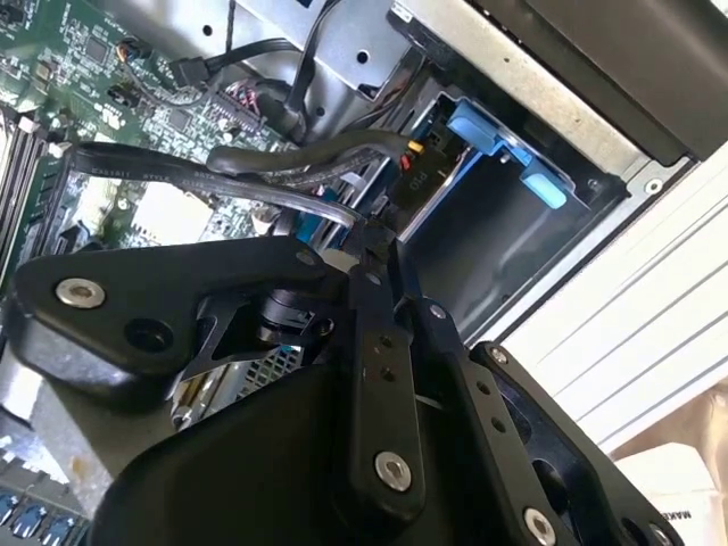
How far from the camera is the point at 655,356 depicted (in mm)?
373

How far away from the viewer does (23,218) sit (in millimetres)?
297

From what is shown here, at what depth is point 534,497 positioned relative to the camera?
2.70 inches

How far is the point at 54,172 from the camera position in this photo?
0.965 feet

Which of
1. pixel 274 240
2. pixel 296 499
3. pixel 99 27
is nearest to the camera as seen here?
pixel 296 499

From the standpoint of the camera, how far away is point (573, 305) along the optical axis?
355 millimetres

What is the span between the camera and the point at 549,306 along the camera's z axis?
35.7cm

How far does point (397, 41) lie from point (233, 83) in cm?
12.6

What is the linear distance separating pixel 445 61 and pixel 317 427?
129 mm

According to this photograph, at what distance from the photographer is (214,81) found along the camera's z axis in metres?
0.271

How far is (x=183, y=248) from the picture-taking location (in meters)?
0.090

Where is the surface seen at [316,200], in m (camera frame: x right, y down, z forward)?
(-0.015, -0.024, 0.150)

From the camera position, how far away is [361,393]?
0.076 meters

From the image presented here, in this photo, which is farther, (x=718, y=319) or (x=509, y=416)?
(x=718, y=319)

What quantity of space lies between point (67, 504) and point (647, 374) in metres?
0.468

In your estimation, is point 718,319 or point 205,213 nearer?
point 205,213

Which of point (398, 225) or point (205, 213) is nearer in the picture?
point (398, 225)

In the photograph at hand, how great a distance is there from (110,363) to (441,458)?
5.5cm

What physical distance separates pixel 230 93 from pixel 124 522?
0.266m

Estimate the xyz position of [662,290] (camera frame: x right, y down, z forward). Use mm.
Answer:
(230, 14, 342)

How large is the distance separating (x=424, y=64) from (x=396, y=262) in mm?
97

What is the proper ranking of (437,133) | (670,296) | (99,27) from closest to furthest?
(437,133)
(99,27)
(670,296)

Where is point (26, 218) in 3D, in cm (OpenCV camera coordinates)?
(-22.6, -3.6, 30.0)
